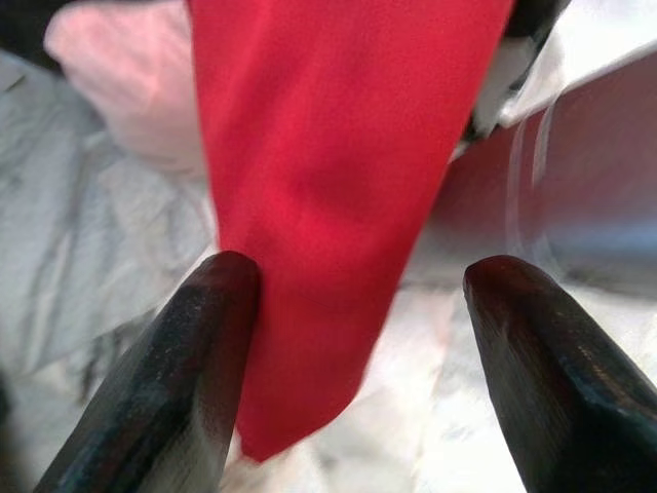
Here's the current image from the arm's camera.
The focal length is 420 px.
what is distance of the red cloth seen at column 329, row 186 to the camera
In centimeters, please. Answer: About 9 centimeters.
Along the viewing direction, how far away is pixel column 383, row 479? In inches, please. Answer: About 25 inches.
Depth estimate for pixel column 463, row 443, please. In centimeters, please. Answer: About 63 centimeters.
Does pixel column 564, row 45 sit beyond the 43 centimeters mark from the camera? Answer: Yep.
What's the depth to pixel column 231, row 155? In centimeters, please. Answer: About 10 centimeters.
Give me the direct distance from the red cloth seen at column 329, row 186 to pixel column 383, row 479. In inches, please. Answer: About 27 inches.
